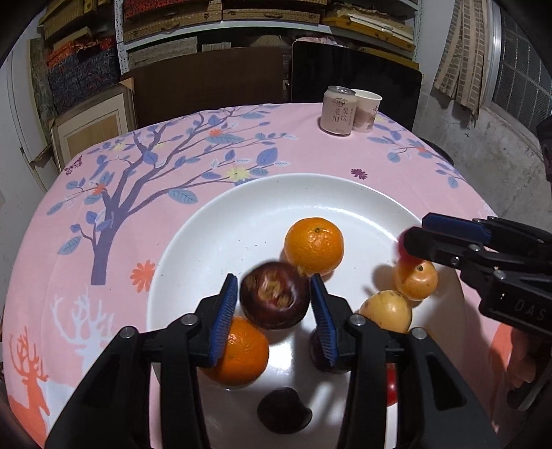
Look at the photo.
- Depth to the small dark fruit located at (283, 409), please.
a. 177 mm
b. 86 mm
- b. 86 mm
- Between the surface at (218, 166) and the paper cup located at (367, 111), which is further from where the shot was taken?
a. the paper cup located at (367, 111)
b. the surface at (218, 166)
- a. the paper cup located at (367, 111)
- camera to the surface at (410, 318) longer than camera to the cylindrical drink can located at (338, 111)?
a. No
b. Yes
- a. No
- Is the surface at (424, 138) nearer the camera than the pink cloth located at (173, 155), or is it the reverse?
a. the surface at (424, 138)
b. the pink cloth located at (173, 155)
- b. the pink cloth located at (173, 155)
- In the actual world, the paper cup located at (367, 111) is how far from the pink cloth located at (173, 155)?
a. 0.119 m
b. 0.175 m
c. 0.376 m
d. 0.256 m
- c. 0.376 m
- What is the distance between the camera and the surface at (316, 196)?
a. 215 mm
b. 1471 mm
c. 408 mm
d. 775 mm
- a. 215 mm
